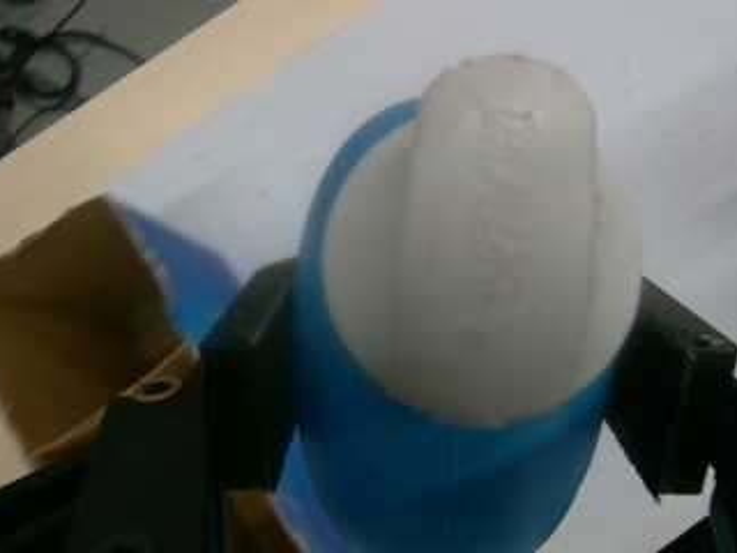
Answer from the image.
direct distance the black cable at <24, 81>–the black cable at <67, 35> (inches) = 6
